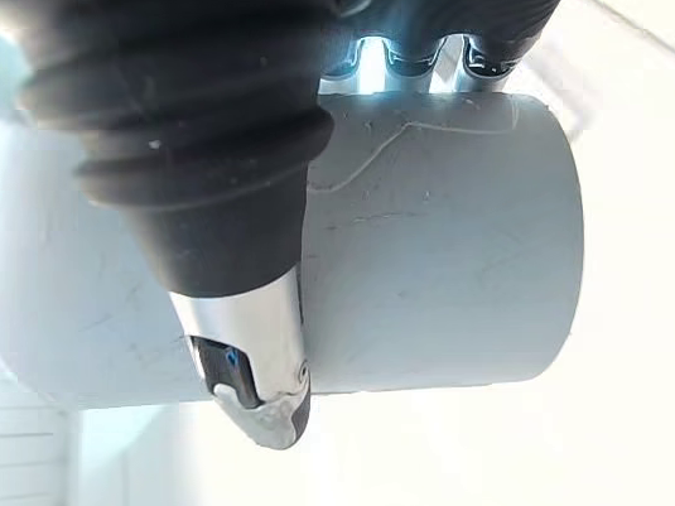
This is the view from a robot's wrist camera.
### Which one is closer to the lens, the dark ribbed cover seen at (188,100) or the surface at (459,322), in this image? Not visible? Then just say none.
That would be the dark ribbed cover seen at (188,100).

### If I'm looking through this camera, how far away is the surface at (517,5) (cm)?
That's 8 centimetres.

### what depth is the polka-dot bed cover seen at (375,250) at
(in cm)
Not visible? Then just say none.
none

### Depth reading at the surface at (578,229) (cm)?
10 centimetres.

